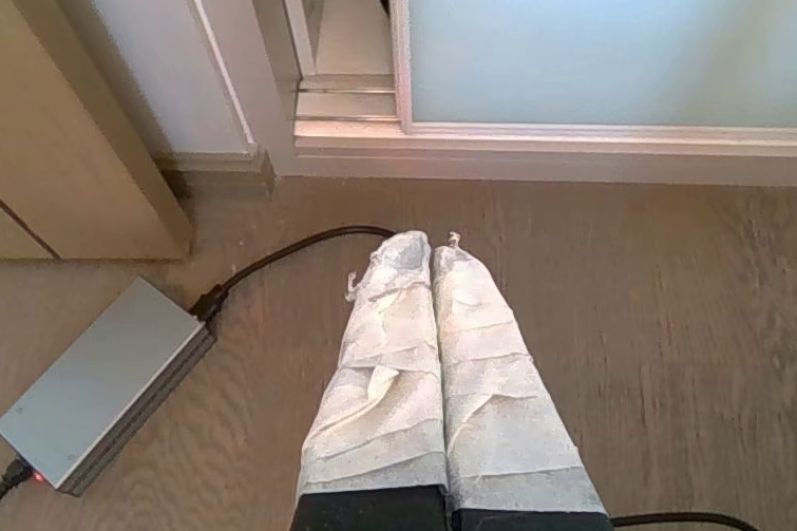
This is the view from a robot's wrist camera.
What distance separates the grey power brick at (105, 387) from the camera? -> 0.714 m from the camera.
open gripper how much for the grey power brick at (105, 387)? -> That'd be about 0.114 m.
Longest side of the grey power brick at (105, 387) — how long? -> Probably 0.219 m.
